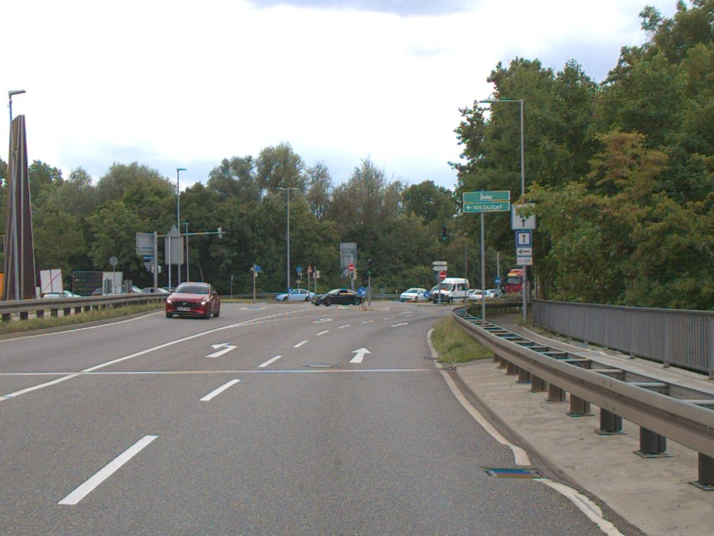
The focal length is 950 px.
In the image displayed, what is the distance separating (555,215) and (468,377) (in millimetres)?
16510

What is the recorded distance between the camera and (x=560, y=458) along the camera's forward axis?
8539 mm

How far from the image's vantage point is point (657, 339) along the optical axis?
57.6 ft

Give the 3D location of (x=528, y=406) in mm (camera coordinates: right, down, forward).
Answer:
(2123, 1643, 11928)

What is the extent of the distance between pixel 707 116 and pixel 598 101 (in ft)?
32.6

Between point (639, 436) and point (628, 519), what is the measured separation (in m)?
3.14

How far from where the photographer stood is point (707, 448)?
6417mm

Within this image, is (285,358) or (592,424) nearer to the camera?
(592,424)

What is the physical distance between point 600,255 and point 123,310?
17.9 meters

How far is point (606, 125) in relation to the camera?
34791 millimetres

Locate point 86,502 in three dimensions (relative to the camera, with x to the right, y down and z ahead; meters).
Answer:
(-1.83, 1.51, 6.31)

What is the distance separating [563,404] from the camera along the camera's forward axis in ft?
39.0

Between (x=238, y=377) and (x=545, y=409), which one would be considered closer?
(x=545, y=409)

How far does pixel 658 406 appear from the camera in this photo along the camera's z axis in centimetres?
749

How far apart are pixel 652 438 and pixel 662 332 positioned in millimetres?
9542

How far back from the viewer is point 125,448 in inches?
332

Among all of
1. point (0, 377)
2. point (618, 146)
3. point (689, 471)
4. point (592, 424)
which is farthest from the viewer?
point (618, 146)

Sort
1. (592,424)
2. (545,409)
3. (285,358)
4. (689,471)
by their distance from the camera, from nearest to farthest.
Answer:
1. (689,471)
2. (592,424)
3. (545,409)
4. (285,358)

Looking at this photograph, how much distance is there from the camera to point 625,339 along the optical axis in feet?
65.8

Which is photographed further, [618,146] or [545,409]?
[618,146]

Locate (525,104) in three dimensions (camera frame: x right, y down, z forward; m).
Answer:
(7.13, -6.62, 40.89)

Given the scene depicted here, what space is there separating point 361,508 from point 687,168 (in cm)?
2688

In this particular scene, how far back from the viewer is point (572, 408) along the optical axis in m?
11.5
